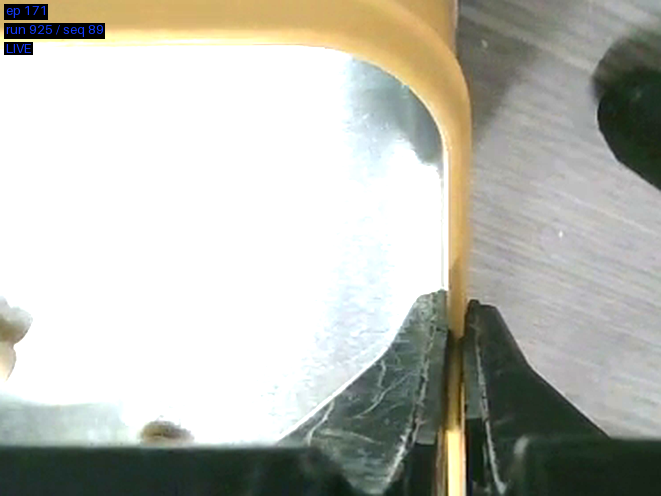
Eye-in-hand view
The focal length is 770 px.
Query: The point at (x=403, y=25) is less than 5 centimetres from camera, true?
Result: No
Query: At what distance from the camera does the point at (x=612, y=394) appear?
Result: Looks like 22.6 centimetres.
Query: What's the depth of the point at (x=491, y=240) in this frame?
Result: Roughly 18.8 centimetres from the viewpoint.
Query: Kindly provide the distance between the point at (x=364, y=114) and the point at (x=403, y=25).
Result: roughly 5.4 centimetres
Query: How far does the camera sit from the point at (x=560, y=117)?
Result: It's about 16.0 centimetres away.
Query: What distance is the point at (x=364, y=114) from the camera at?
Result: I'd estimate 15.8 centimetres.
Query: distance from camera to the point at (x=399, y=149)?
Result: Roughly 16.3 centimetres from the viewpoint.
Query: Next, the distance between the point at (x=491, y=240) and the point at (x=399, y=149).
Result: Just about 4.0 centimetres.
